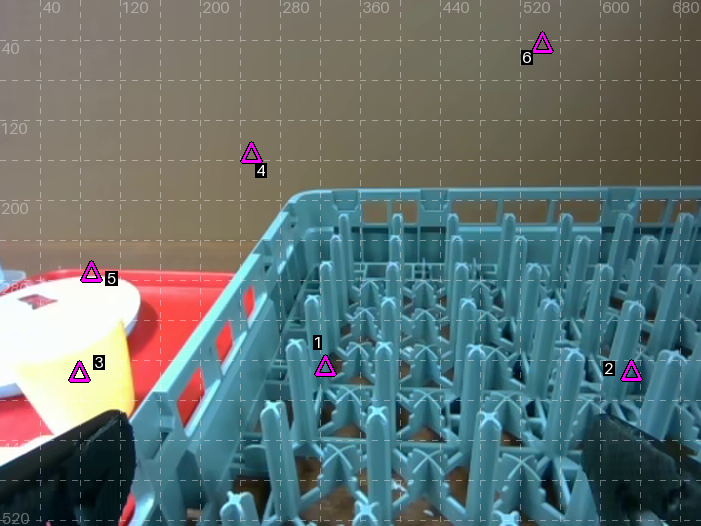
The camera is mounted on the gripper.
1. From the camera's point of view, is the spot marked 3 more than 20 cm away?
Yes.
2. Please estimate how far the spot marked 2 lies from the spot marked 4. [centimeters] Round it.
~48 cm.
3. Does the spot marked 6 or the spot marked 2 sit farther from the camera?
The spot marked 6.
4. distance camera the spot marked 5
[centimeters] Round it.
~56 cm.
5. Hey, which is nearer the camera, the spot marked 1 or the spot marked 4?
The spot marked 1.
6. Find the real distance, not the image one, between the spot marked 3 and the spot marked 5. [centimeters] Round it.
~29 cm.
